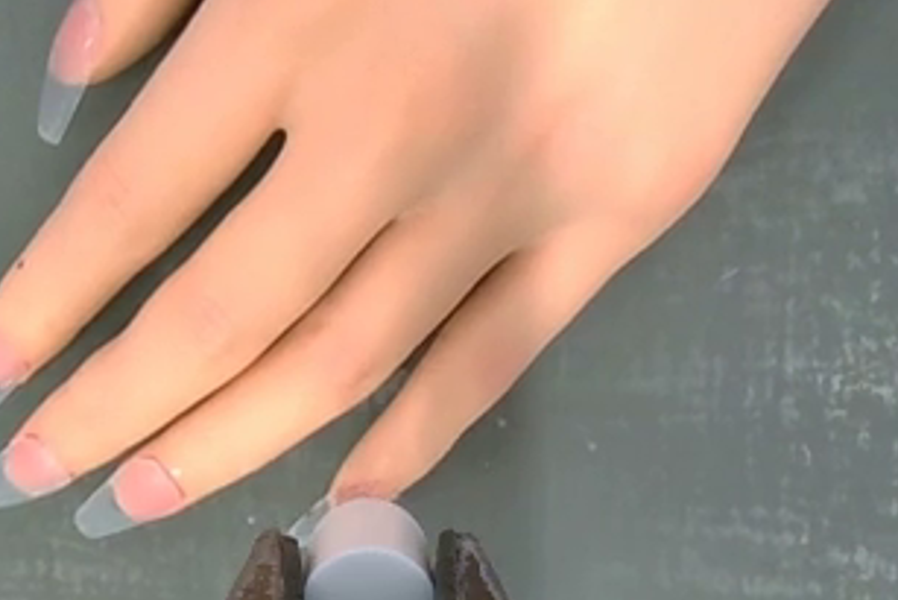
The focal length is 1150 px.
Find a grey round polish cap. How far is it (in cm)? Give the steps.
Pixel: (370, 580)
Edges: (305, 589), (431, 589)
Apparent size = 431 - 305 = 126 px
Actual size: about 1.4 cm
Depth = focal length * actual size / apparent size = 1150 * 1.4 / 126 = 12.8 cm
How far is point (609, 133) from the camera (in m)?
0.147
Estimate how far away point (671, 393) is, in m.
0.179
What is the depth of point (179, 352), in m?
0.171
